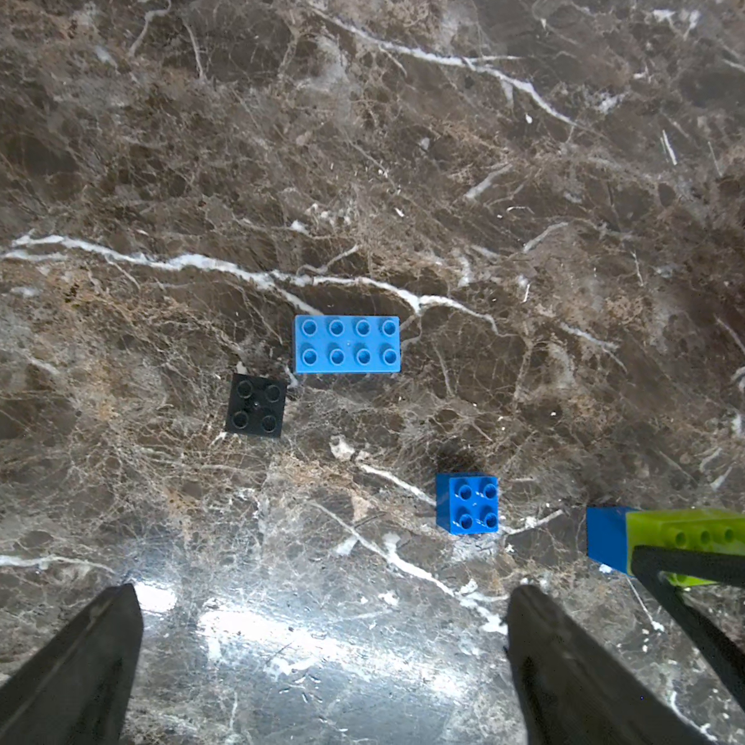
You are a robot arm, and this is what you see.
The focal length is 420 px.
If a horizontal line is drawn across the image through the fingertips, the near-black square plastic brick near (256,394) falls above it.
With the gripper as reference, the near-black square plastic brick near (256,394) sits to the left.
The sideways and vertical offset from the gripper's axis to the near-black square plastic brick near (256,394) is 3.5 cm to the left and 3.0 cm down.
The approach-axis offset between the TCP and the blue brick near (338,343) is 16.5 cm.
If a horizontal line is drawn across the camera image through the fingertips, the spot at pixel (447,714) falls below it.
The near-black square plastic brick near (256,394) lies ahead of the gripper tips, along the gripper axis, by 14.4 cm.
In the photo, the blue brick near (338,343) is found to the right of the gripper.
